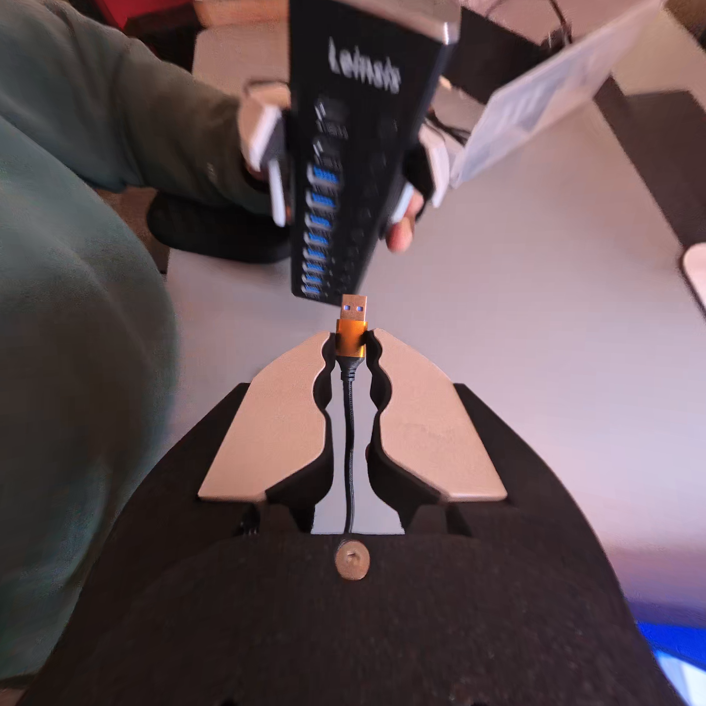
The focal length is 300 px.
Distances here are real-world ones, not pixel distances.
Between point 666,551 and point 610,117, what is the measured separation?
0.501 meters

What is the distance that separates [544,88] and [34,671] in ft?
2.191

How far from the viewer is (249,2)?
472 mm

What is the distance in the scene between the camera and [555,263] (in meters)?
0.315

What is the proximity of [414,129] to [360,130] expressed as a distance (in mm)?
20

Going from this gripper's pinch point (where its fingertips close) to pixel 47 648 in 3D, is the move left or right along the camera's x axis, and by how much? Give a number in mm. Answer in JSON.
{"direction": "left", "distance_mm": 223}

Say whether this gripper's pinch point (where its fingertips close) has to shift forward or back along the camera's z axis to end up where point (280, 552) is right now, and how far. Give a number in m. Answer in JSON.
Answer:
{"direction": "back", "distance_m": 0.094}

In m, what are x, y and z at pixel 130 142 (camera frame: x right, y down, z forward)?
(-0.215, -0.204, 0.287)

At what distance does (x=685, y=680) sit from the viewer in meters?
0.162

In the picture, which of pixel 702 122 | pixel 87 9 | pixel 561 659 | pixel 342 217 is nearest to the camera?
pixel 561 659

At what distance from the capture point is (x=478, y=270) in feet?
1.033

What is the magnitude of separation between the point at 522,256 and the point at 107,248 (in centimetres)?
39.1

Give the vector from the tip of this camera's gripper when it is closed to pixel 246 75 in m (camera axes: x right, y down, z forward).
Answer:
(-0.158, -0.406, 0.298)

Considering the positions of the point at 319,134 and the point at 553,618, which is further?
the point at 319,134

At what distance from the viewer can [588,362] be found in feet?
0.909

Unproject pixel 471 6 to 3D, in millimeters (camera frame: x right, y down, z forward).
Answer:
(162, -471, 403)

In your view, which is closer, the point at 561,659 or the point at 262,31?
the point at 561,659

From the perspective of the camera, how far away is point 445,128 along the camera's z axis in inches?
15.26

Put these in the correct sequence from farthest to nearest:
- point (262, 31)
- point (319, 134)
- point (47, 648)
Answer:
1. point (262, 31)
2. point (47, 648)
3. point (319, 134)

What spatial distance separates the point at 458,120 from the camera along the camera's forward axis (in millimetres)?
395

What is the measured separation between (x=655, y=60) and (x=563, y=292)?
0.448 meters

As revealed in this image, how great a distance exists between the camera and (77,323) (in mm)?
206

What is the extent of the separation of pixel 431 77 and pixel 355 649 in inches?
5.68

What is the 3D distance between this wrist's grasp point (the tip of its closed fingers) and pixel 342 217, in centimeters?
6.2

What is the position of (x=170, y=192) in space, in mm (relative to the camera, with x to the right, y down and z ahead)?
(-201, -177, 325)

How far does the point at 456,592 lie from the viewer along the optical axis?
46 mm

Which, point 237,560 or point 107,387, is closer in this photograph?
point 237,560
